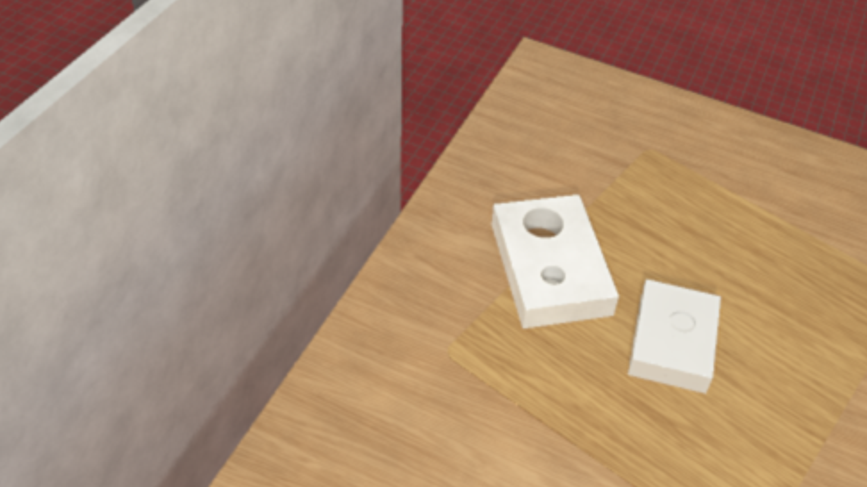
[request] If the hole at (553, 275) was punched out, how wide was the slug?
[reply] around 2.6 centimeters
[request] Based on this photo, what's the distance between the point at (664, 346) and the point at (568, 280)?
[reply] around 11.6 centimeters
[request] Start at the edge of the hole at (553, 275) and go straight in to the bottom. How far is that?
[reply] around 2.3 centimeters
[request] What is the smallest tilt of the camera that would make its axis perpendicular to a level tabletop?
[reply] around 41 deg
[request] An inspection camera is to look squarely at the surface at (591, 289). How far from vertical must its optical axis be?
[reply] around 1 deg
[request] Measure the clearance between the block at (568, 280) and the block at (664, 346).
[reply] around 2.5 centimeters
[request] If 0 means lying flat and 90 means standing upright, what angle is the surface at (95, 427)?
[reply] around 90 deg
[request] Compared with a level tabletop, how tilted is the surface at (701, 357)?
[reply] around 0 deg
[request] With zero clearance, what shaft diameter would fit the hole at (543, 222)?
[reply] around 4.4 centimeters
